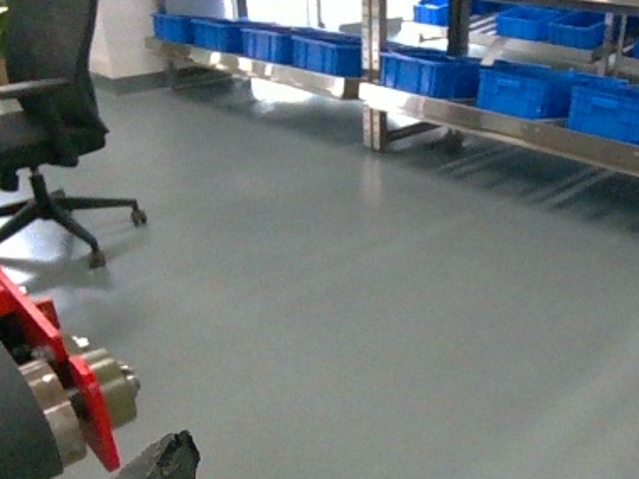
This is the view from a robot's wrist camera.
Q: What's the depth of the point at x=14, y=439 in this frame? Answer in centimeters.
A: 48
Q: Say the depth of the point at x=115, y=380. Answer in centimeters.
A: 53
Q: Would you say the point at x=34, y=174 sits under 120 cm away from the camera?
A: No
